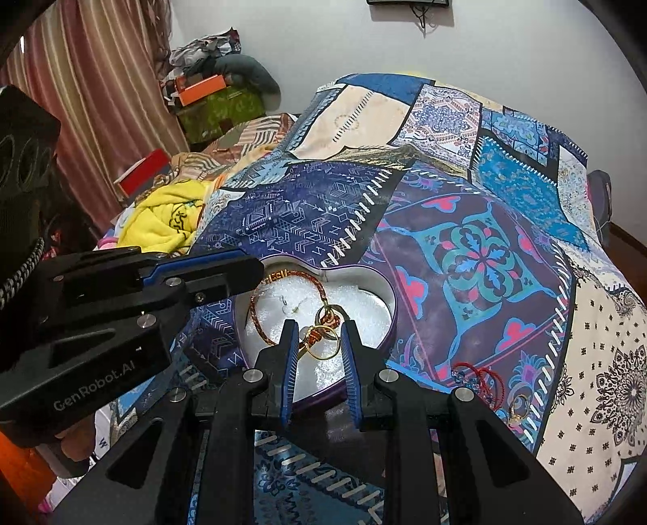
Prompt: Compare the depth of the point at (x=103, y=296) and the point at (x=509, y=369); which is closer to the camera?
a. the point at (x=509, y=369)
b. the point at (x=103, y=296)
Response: b

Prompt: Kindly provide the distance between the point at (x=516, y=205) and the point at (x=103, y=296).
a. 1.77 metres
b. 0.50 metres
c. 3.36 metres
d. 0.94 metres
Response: b

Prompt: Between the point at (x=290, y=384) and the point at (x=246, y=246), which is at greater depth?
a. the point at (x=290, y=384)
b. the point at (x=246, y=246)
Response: b

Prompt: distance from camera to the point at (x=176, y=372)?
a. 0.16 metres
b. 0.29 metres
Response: a

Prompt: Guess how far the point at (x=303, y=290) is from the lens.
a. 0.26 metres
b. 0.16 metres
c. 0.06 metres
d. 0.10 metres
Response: b

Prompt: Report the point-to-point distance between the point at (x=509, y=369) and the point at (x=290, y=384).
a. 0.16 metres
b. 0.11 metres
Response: a

